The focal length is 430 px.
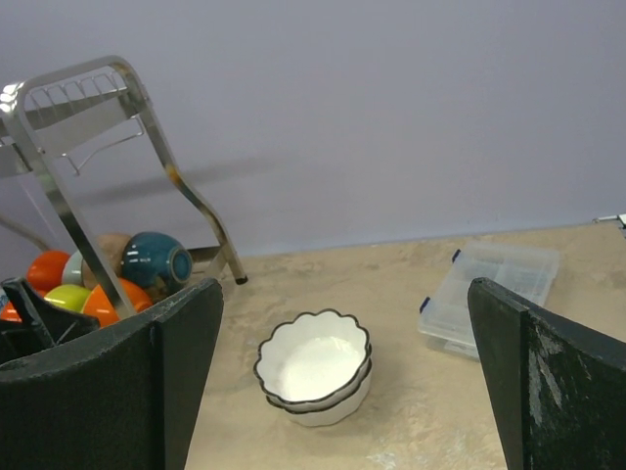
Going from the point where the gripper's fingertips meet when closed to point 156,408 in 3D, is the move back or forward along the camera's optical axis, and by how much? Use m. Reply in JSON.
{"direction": "back", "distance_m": 0.046}

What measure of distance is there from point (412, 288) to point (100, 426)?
0.609 meters

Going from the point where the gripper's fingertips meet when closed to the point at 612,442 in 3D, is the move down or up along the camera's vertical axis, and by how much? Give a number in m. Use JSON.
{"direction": "down", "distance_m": 0.016}

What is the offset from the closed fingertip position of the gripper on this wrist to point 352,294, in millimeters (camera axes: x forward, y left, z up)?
(537, -54, -78)

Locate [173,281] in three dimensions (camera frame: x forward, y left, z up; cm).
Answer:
(70.7, 22.4, -7.5)

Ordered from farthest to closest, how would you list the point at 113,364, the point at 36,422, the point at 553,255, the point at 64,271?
the point at 64,271 > the point at 553,255 > the point at 113,364 > the point at 36,422

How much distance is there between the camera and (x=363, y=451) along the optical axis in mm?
449

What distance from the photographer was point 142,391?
96 millimetres

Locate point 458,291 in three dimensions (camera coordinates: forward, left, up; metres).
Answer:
(0.563, -0.198, -0.077)

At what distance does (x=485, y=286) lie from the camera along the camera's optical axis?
13.0cm

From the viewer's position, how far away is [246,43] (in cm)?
69.9

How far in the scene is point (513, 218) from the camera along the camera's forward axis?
0.733 m

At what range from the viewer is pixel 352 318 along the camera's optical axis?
532 millimetres

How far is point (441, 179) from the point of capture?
2.394 ft

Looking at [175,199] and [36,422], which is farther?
[175,199]

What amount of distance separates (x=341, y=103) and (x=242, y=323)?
39.6cm

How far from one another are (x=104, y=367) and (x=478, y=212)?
74.5cm

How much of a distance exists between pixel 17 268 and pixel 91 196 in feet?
0.708

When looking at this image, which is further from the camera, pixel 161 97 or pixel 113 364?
pixel 161 97

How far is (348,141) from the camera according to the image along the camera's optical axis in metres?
0.739

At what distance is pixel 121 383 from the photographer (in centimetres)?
8.8

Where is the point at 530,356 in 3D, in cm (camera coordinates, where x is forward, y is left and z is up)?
(9.6, -5.2, -2.9)

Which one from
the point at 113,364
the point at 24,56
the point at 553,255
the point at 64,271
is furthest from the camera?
the point at 24,56

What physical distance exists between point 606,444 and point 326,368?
478 millimetres

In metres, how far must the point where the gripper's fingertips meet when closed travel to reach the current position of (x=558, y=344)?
0.077

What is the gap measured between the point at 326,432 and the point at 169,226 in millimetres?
603

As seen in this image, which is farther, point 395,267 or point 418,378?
point 395,267
